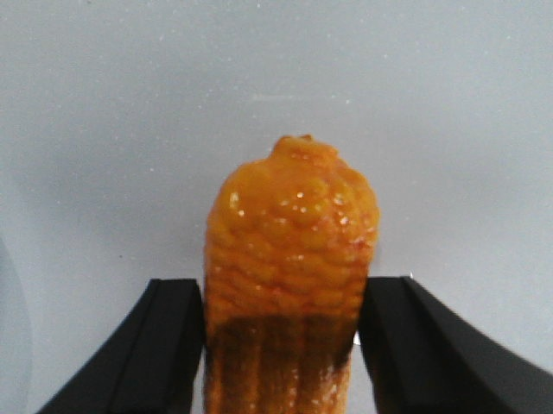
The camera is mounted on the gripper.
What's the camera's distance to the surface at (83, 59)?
137 millimetres
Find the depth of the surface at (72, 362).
157 millimetres
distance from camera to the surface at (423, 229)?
140 millimetres
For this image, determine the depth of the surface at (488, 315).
144 millimetres
